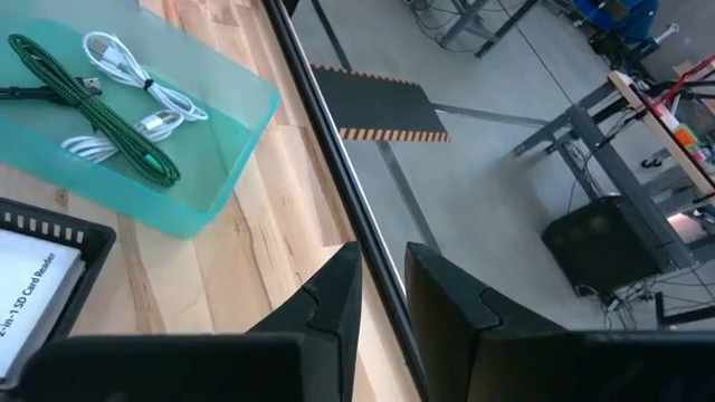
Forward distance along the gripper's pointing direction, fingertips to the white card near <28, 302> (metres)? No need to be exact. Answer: 0.09 metres
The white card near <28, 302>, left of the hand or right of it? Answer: left
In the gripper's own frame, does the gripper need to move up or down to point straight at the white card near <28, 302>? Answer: down
